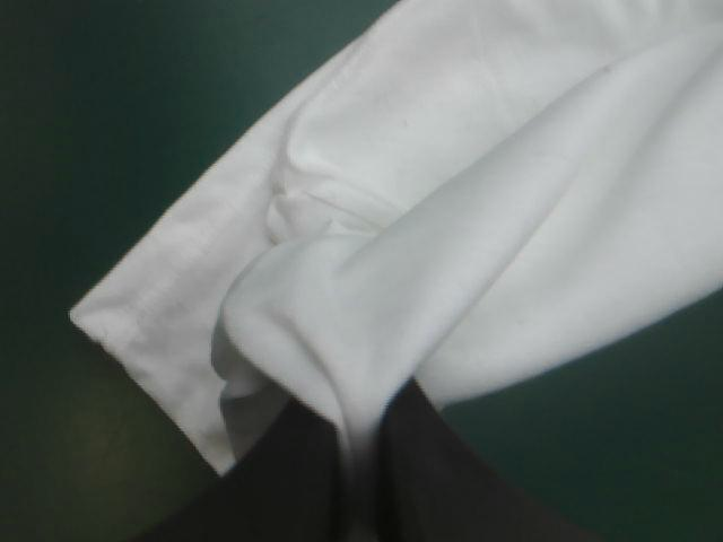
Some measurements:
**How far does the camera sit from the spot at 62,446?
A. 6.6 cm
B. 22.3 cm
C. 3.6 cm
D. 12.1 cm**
B

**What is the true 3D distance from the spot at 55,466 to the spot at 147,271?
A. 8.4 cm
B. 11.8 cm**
A

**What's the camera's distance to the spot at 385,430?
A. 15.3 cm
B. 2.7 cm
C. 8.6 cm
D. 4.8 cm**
C

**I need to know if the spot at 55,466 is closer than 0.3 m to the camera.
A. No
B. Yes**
B

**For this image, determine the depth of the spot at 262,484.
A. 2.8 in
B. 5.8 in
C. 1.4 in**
A

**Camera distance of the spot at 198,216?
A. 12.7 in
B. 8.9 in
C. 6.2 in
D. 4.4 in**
B

